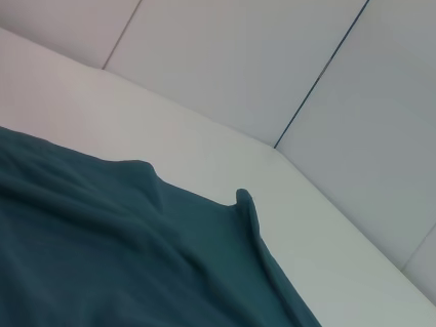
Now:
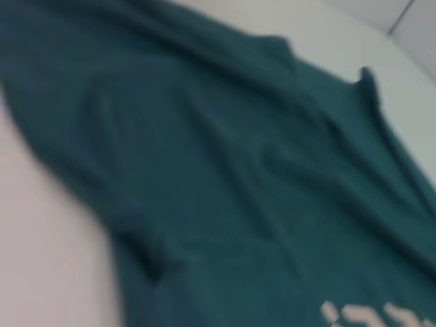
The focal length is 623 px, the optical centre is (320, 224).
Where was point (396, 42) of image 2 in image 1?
[281, 154]
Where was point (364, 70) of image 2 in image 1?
[240, 193]
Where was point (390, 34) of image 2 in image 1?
[275, 147]
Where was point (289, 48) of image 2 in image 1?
[151, 175]
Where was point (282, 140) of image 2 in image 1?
[127, 291]
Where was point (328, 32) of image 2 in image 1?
[205, 150]
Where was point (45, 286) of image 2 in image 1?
out of view
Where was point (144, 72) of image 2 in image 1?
out of view
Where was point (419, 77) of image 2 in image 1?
[305, 191]
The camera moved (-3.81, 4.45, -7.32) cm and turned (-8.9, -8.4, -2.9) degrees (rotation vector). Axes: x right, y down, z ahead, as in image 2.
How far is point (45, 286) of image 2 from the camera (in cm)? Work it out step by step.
Match in image 1: out of view, so can't triangulate
Depth by eye ~ 27.6 cm
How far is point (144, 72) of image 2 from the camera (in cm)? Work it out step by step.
Match in image 1: out of view, so can't triangulate
Depth by eye ~ 48.4 cm
